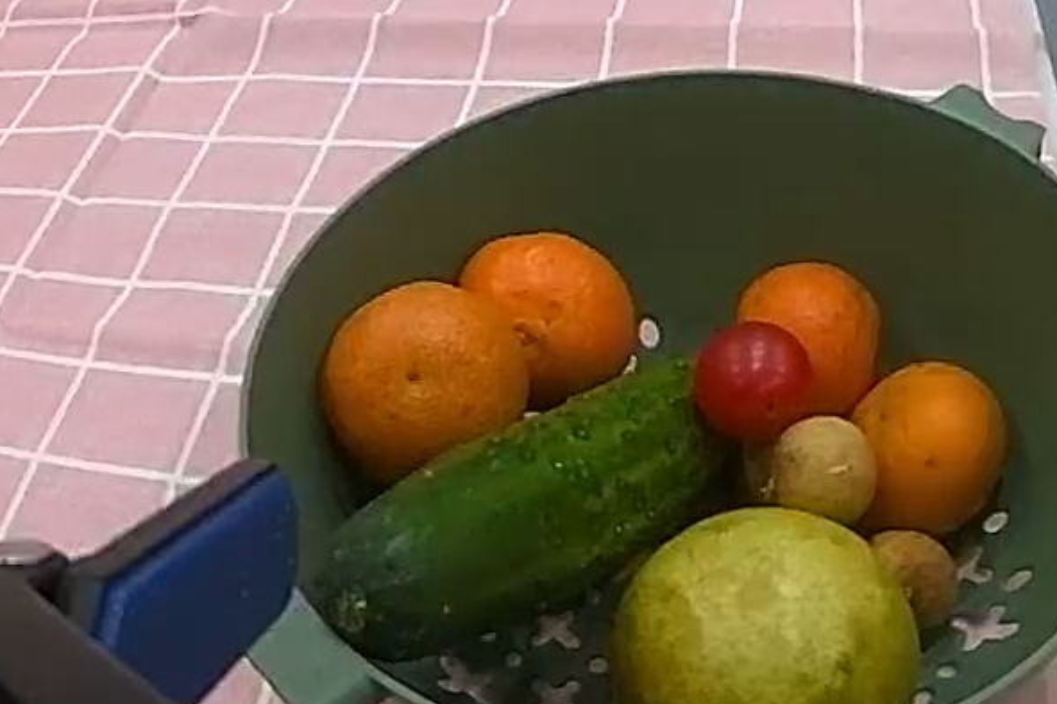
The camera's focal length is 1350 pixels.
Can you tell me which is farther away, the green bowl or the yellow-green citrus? green bowl
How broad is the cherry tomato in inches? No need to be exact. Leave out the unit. 1
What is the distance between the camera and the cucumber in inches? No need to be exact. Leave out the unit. 10
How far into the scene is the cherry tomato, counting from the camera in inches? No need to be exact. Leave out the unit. 12
